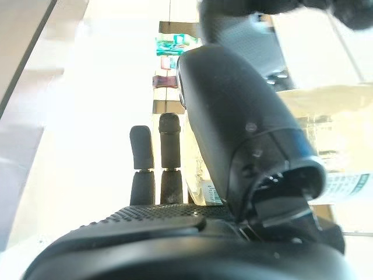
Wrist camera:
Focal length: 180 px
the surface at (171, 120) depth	0.13 metres.
